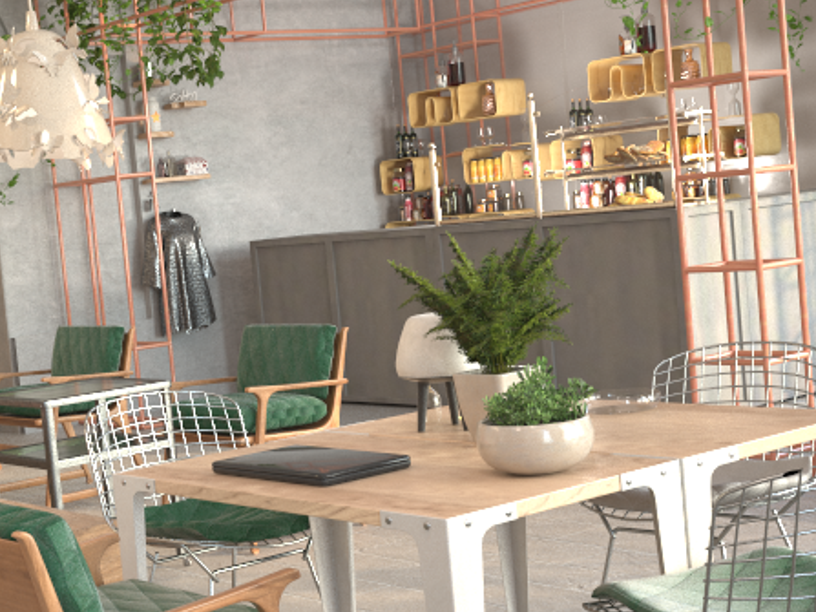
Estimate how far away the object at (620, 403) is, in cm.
426.4
